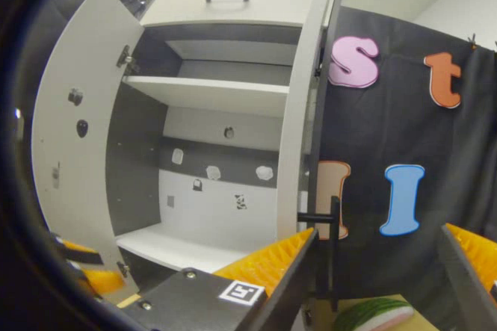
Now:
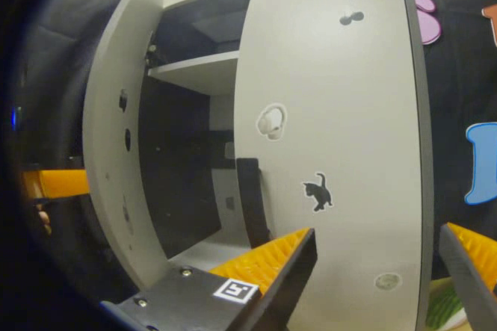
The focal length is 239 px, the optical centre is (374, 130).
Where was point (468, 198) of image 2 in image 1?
[383, 229]
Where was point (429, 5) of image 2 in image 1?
[373, 50]
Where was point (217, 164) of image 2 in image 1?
[165, 165]
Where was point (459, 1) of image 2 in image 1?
[405, 47]
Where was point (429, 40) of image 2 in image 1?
[364, 84]
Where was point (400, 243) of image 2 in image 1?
hidden
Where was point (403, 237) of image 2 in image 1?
hidden
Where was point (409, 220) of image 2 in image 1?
hidden
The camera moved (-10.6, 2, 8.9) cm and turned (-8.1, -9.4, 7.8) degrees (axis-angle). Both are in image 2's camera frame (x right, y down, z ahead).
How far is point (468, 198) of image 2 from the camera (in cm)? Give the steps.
In image 1: (383, 229)
Lens distortion: too large to triangulate
Depth ≈ 73.4 cm
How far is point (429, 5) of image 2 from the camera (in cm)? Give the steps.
In image 1: (373, 50)
Lens distortion: too large to triangulate
Depth ≈ 69.8 cm
